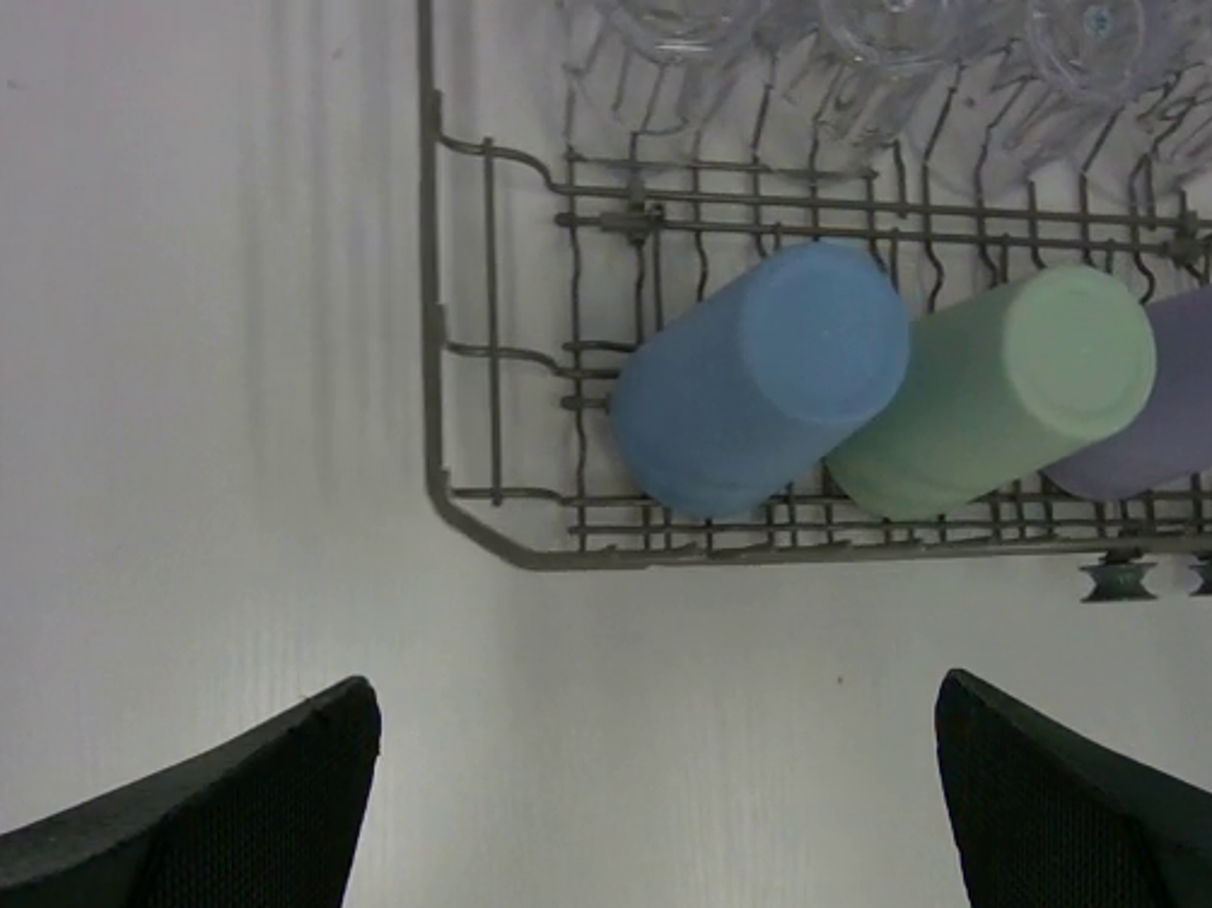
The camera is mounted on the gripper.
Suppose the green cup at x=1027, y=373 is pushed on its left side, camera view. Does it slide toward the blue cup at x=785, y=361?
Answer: no
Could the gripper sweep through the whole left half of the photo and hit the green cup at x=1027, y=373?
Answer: no
